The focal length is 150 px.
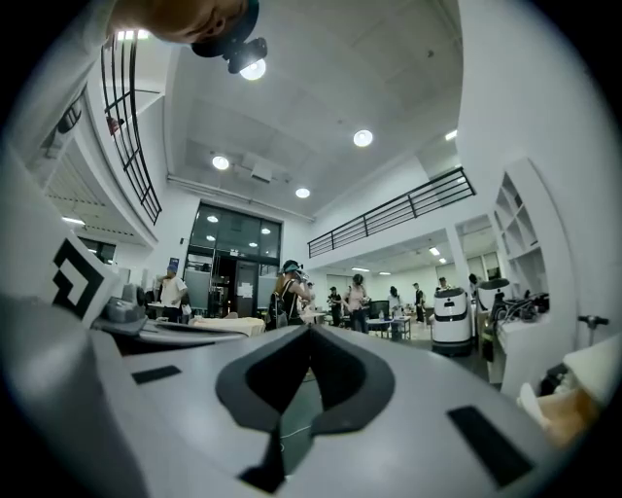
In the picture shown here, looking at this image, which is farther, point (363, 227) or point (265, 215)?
point (265, 215)

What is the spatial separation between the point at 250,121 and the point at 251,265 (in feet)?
14.735

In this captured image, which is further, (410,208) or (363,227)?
(363,227)

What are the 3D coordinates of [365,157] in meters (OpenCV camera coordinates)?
(1.677, -2.914, 3.927)

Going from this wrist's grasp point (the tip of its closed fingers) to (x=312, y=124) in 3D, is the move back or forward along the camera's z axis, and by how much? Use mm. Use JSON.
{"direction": "forward", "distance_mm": 3043}

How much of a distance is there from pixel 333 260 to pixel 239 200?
13.916ft

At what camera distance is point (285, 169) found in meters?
4.446

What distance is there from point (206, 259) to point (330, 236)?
14.895 ft

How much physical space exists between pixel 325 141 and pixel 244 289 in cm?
529.1

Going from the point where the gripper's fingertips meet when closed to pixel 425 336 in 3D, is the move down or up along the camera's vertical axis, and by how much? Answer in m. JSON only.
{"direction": "down", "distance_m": 1.893}

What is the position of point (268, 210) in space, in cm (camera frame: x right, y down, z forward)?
(-179.4, -168.1, 582.3)

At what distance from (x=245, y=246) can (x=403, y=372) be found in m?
5.660

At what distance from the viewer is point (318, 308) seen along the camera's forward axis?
19.217 ft

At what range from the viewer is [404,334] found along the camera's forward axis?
108.12 inches

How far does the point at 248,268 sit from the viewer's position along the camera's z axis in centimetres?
494.6

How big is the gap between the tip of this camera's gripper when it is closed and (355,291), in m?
2.775

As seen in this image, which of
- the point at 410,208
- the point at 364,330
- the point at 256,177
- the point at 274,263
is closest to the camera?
the point at 364,330

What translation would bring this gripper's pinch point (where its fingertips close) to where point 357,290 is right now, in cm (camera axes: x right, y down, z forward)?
(86.7, 69.6, 255.0)

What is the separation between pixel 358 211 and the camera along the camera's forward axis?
16.025 feet

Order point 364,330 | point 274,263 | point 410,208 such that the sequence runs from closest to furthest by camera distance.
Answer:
1. point 364,330
2. point 410,208
3. point 274,263

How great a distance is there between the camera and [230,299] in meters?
4.371

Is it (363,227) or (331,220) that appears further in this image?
(331,220)

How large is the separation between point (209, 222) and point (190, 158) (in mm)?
2310

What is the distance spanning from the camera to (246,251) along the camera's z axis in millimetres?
5099

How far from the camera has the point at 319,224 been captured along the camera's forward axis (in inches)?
255.69

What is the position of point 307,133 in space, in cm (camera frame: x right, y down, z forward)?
(-11.6, -321.4, 337.5)

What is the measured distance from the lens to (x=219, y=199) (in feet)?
15.345
